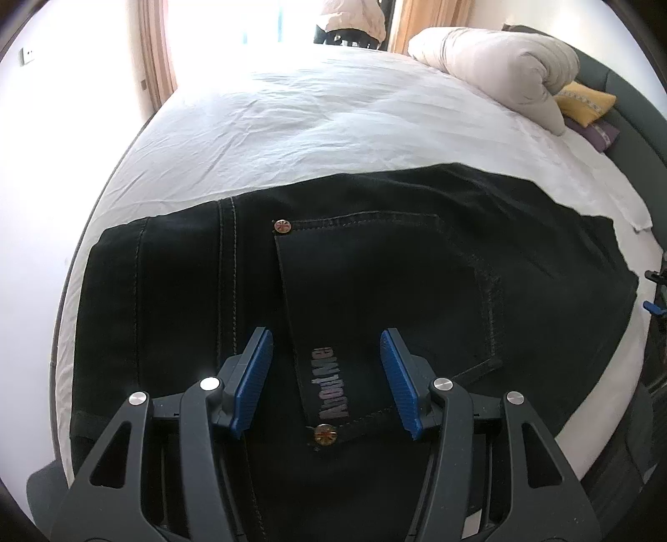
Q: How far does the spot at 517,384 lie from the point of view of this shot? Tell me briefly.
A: The spot at 517,384 sits 12.7 cm from the camera.
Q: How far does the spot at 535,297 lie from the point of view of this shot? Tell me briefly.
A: The spot at 535,297 sits 16.4 cm from the camera.
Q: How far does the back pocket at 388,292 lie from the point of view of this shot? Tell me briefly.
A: The back pocket at 388,292 sits 14.7 cm from the camera.
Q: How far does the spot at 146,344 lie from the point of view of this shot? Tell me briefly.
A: The spot at 146,344 sits 11.0 cm from the camera.
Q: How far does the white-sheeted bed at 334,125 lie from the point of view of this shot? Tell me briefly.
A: The white-sheeted bed at 334,125 sits 30.0 cm from the camera.
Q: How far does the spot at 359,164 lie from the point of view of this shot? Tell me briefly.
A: The spot at 359,164 sits 24.9 cm from the camera.
